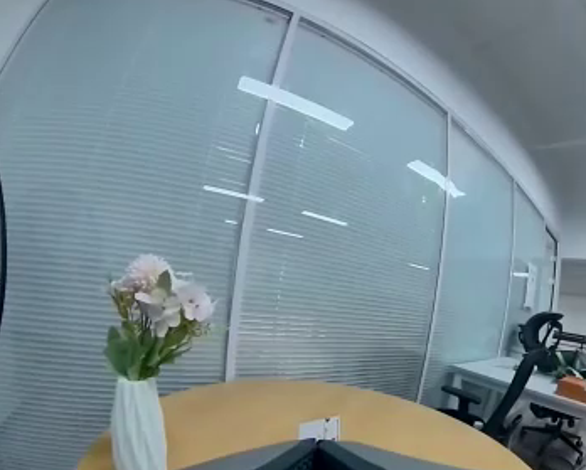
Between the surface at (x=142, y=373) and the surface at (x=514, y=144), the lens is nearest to the surface at (x=142, y=373).
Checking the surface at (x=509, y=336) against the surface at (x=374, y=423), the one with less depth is the surface at (x=374, y=423).
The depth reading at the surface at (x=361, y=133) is 1.23 meters.
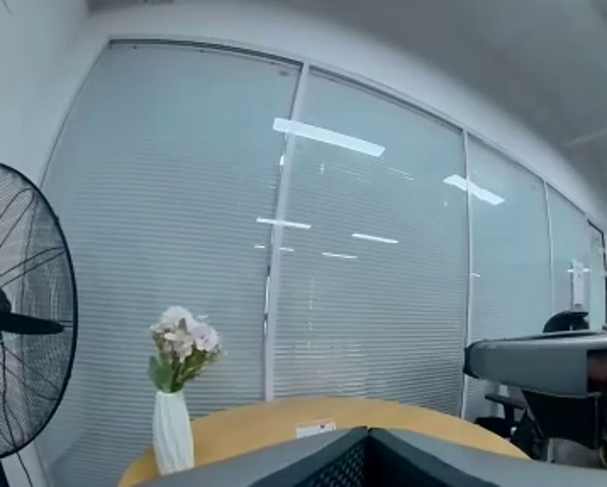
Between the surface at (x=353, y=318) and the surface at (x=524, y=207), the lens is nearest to the surface at (x=353, y=318).
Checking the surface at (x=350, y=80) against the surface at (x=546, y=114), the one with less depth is the surface at (x=350, y=80).
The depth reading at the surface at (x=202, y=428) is 0.65 meters.
